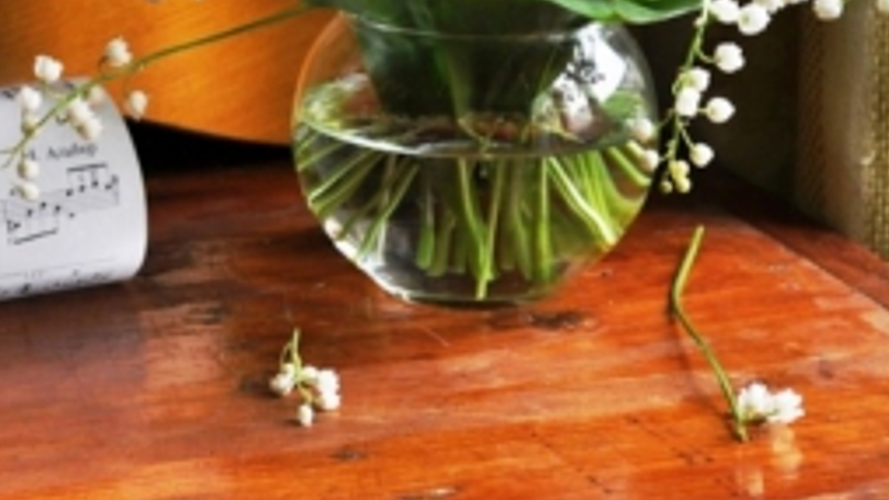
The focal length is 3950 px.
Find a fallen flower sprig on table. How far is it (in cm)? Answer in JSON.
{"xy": [736, 400], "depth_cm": 105.0}
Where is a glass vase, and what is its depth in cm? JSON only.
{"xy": [474, 148], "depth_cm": 107.0}
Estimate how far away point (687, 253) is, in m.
1.151
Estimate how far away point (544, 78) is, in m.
1.069
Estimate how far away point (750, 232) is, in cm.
117.4
